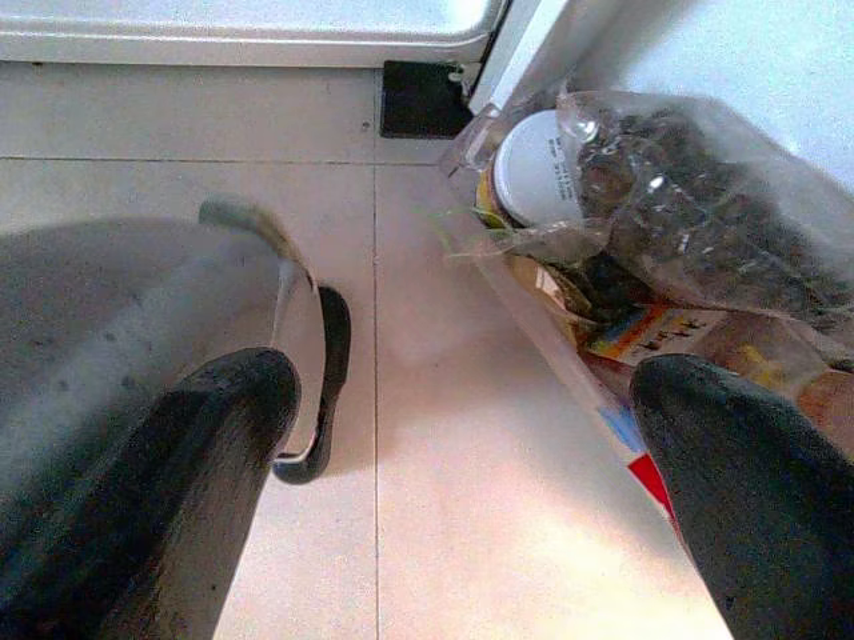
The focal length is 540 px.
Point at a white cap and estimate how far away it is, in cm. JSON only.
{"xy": [531, 183], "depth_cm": 33.5}
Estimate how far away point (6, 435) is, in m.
0.084
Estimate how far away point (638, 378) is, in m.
0.103
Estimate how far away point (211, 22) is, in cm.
47.9
